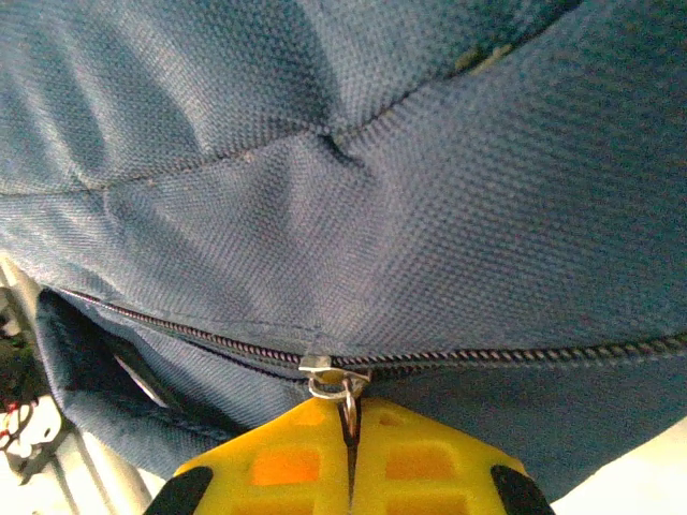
Estimate how far from the lens the spot at pixel (465, 260) is. Give it in metres.
Judging by eye, the spot at pixel (465, 260) is 0.061m from the camera.
Estimate how far from the lens the spot at pixel (520, 311) is. Give it in metres.
Judging by eye, the spot at pixel (520, 311) is 0.066m from the camera.
Estimate how far from the lens the spot at pixel (39, 417) is. Give it in metres.
Judging by eye, the spot at pixel (39, 417) is 0.359m from the camera.
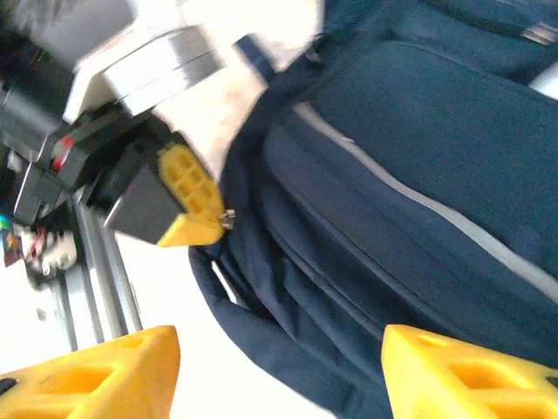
Estimate how far from the lens the spot at pixel (43, 387) is. Give it in metres.
Judging by eye, the spot at pixel (43, 387) is 0.062m from the camera.
Estimate how far from the lens the spot at pixel (142, 214) is. Give it in metres.
Judging by eye, the spot at pixel (142, 214) is 0.199m from the camera.
Estimate how far from the lens the spot at pixel (439, 367) is. Give it in metres.
Judging by eye, the spot at pixel (439, 367) is 0.068m from the camera.
